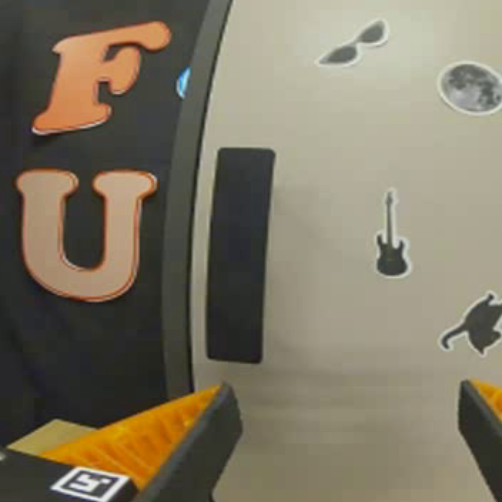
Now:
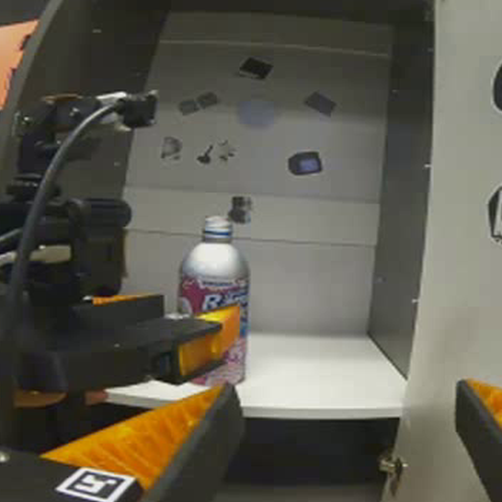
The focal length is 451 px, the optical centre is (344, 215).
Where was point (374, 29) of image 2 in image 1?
hidden
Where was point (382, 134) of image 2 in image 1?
hidden
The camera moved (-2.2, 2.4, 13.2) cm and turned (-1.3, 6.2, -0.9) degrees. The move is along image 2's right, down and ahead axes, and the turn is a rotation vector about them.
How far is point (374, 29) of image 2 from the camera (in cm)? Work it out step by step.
Match in image 1: hidden, so can't triangulate
Estimated depth ≈ 74.8 cm
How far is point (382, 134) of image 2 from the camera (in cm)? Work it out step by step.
Match in image 1: hidden, so can't triangulate
Estimated depth ≈ 73.3 cm
